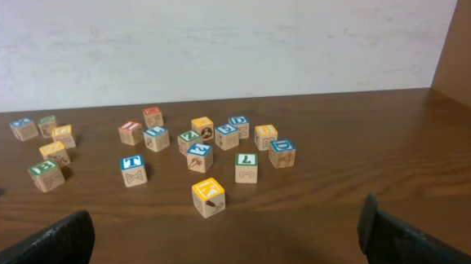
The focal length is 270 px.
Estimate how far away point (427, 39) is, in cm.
60.4
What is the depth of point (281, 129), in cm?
48.8
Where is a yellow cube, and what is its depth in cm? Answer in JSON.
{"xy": [208, 195], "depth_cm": 30.4}
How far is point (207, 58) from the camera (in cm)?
57.6
